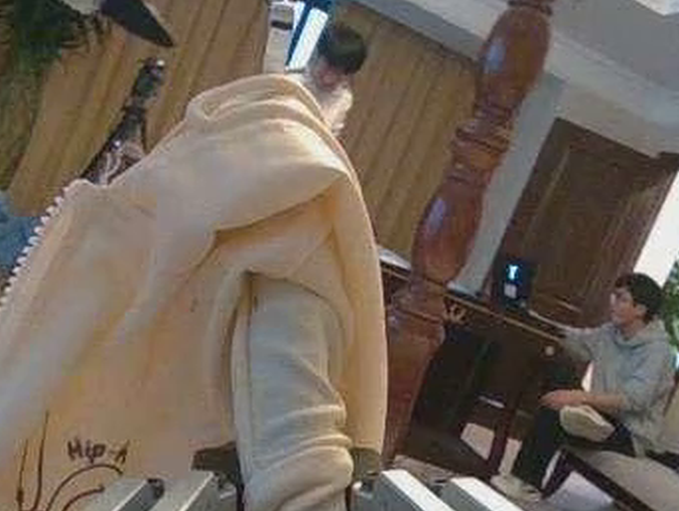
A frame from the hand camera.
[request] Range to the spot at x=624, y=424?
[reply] 382 cm
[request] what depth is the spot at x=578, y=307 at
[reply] 530 cm
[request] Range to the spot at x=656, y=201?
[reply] 527 cm
